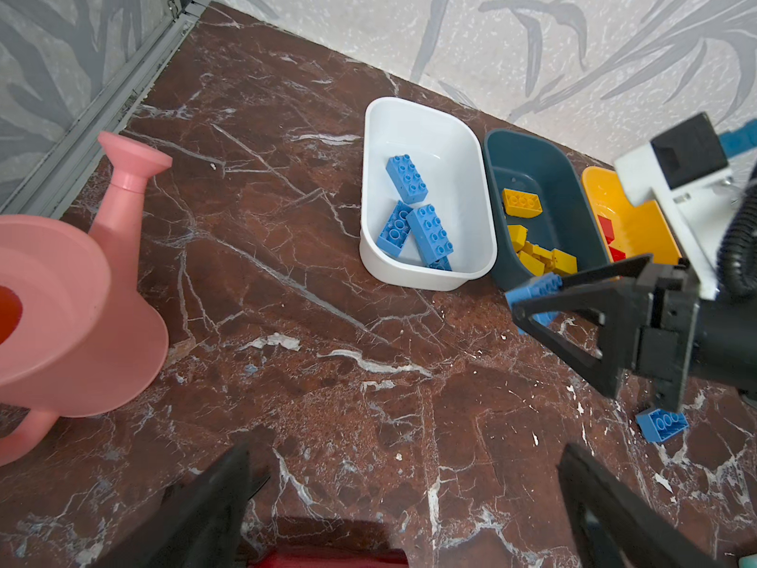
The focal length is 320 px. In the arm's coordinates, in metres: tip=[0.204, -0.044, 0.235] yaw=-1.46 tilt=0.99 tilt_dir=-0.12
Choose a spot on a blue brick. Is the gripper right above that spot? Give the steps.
Blue brick: pixel (435, 245)
Spot straight below the gripper: (318, 464)
Gap right in the picture ≈ 0.109 m
Gap up in the picture ≈ 0.217 m
Picture right, in the arm's axes = (cos(yaw), sin(yaw)) = (cos(-1.46), sin(-1.46)) = (0.111, -0.994)
Picture up, in the arm's axes = (-sin(yaw), cos(yaw)) = (0.994, 0.111)
Move = gap right × picture right + gap up × picture up = 0.109 × (0.111, -0.994) + 0.217 × (0.994, 0.111) = (0.228, -0.084) m
Target = tip + move = (0.204, -0.044) + (0.228, -0.084) = (0.432, -0.128) m
Distance to move = √(0.228² + (-0.084)²) = 0.243 m
Lined up (within 0.02 m)? 0.243 ≥ 0.02, so no
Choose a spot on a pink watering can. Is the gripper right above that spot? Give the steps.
Pink watering can: pixel (60, 340)
Spot straight below the gripper: (318, 464)
Gap right in the picture ≈ -0.155 m
Gap up in the picture ≈ 0.057 m
Picture right, in the arm's axes = (cos(yaw), sin(yaw)) = (cos(-1.46), sin(-1.46)) = (0.111, -0.994)
Picture up, in the arm's axes = (-sin(yaw), cos(yaw)) = (0.994, 0.111)
Move = gap right × picture right + gap up × picture up = -0.155 × (0.111, -0.994) + 0.057 × (0.994, 0.111) = (0.039, 0.160) m
Target = tip + move = (0.204, -0.044) + (0.039, 0.160) = (0.243, 0.116) m
Distance to move = √(0.039² + 0.160²) = 0.165 m
Lined up (within 0.02 m)? 0.165 ≥ 0.02, so no
